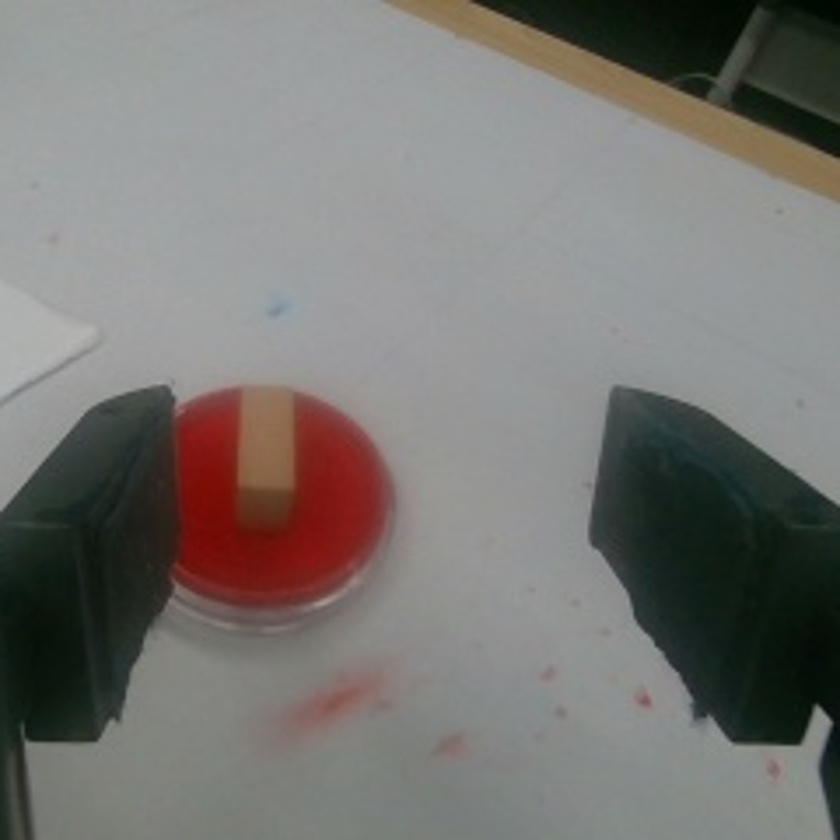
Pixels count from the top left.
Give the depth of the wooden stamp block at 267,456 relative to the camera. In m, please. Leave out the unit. 0.201
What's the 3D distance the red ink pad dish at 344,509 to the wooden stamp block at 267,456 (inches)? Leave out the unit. 1.3
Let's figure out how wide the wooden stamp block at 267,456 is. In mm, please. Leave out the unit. 16
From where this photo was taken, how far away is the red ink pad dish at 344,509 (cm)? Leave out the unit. 22.2
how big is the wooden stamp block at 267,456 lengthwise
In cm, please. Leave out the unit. 3.9
